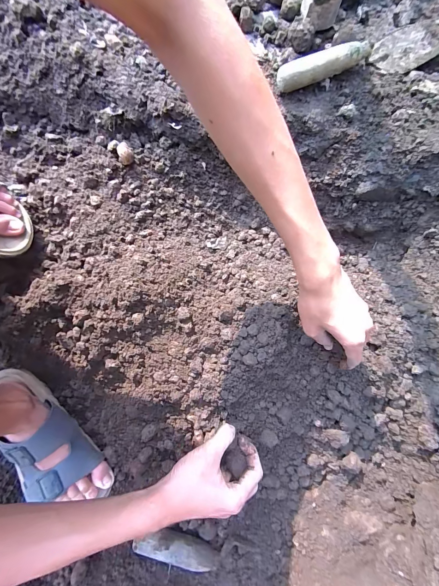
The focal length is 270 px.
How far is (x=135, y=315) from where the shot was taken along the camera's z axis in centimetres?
37.2

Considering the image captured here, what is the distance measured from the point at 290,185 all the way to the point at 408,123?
327 mm

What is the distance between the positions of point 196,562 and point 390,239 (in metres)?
0.604

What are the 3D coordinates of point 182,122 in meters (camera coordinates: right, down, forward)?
(-0.061, -0.279, 0.438)

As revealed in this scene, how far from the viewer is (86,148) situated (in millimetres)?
475

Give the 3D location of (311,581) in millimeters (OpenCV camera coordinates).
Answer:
(128, 403, 374)

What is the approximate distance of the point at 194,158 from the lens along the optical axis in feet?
1.566

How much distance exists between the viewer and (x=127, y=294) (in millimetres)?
367

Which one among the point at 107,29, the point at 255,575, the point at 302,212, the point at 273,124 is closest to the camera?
the point at 273,124

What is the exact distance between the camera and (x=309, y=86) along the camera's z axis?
16.12 inches

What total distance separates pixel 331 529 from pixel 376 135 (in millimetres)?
619

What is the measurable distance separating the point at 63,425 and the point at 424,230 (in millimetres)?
684

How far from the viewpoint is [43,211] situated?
17.67 inches

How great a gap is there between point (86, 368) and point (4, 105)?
475mm

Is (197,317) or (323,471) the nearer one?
(197,317)

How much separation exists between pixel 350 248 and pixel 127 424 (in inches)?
19.96

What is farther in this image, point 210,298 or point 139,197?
point 139,197

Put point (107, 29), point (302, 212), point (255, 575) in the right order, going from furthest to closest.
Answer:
1. point (107, 29)
2. point (255, 575)
3. point (302, 212)

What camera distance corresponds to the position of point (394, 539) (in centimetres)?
39.2

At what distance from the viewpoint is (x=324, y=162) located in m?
0.451

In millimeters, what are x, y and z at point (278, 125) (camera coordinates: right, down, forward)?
(48, -136, 218)

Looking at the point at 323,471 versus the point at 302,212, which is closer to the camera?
the point at 302,212

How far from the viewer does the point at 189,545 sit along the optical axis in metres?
0.385
